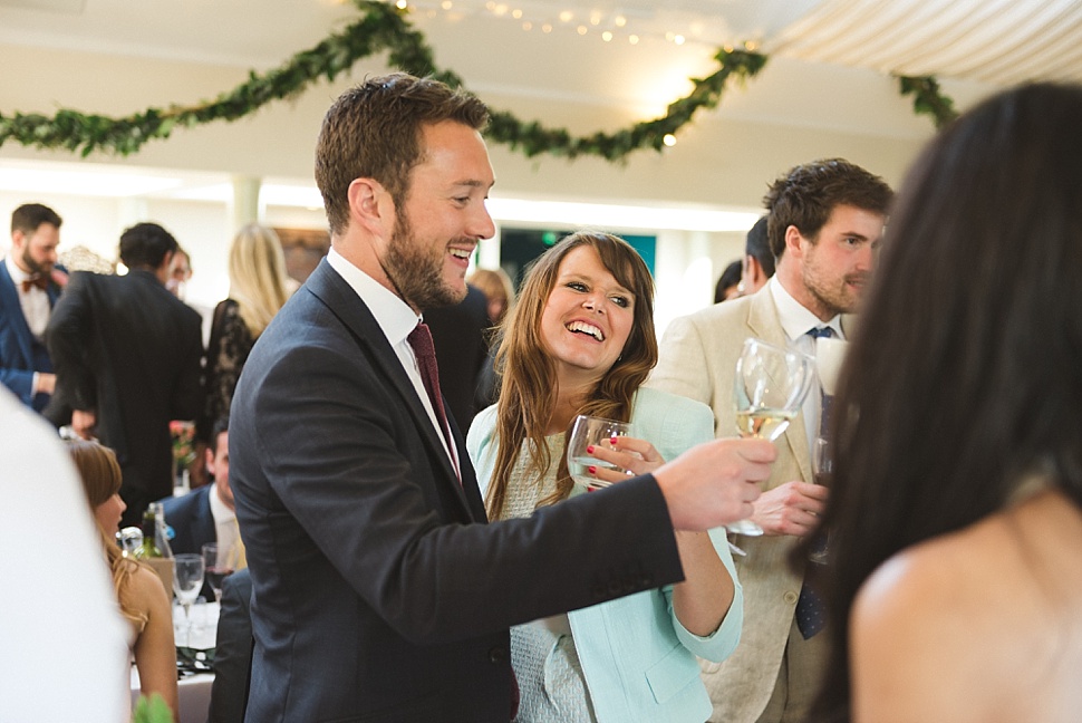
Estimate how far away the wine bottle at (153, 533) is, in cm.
300.2
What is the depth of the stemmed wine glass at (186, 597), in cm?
280.7
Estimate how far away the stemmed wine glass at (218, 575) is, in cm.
312.1
